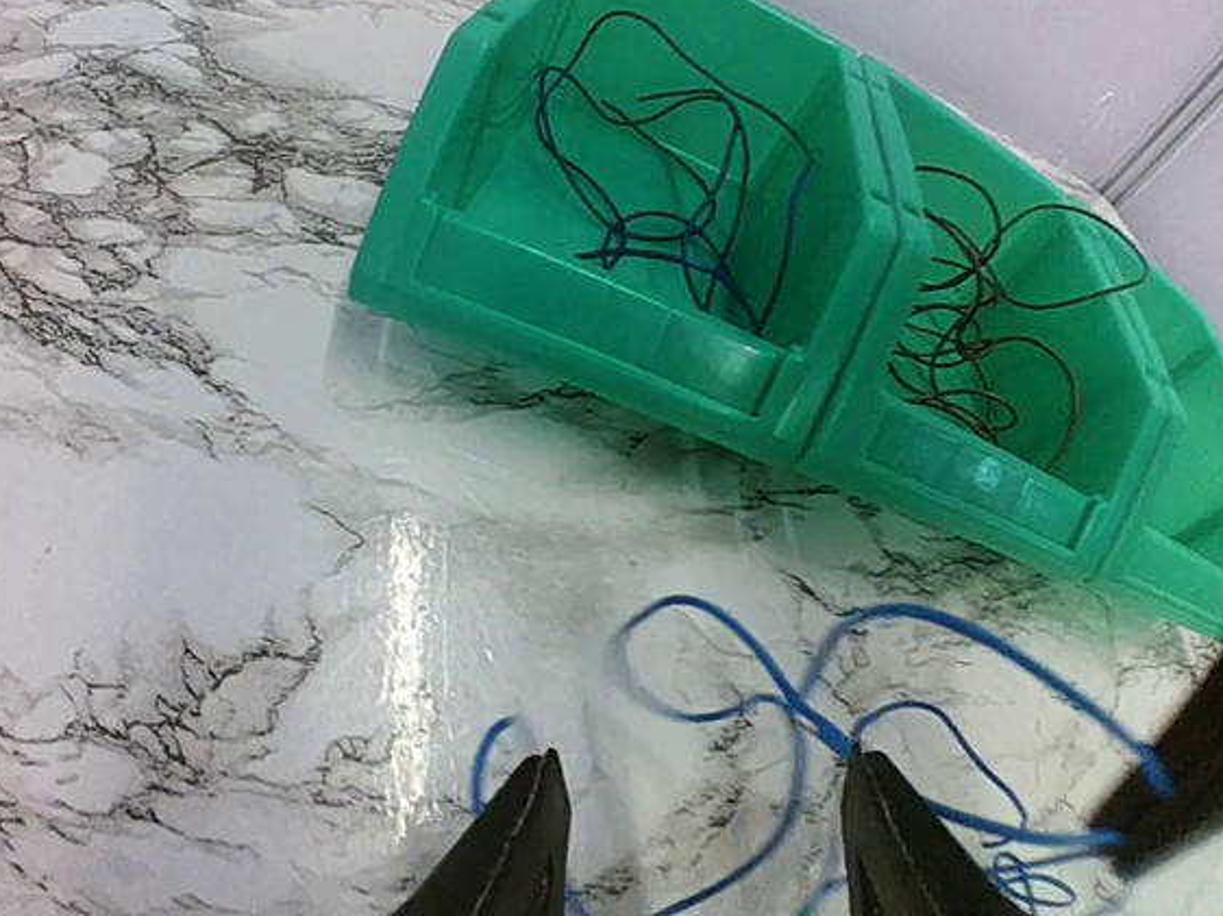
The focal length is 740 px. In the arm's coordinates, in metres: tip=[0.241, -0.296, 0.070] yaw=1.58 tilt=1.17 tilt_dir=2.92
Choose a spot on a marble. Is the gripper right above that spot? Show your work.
Marble: pixel (305, 540)
Going straight down, the gripper lands at: (566, 828)
Gap right in the image ≈ -0.067 m
Gap up in the image ≈ 0.053 m
Image right, in the arm's axes = (cos(yaw), sin(yaw)) = (cos(1.58), sin(1.58)) = (-0.009, 1.000)
Image up, in the arm's axes = (-sin(yaw), cos(yaw)) = (-1.000, -0.009)
Move = gap right × image right + gap up × image up = -0.067 × (-0.009, 1.000) + 0.053 × (-1.000, -0.009) = (-0.052, -0.067) m
Target = tip + move = (0.241, -0.296) + (-0.052, -0.067) = (0.189, -0.363) m
Distance to move = √((-0.052)² + (-0.067)²) = 0.085 m
Lined up (within 0.02 m)? 0.085 ≥ 0.02, so no
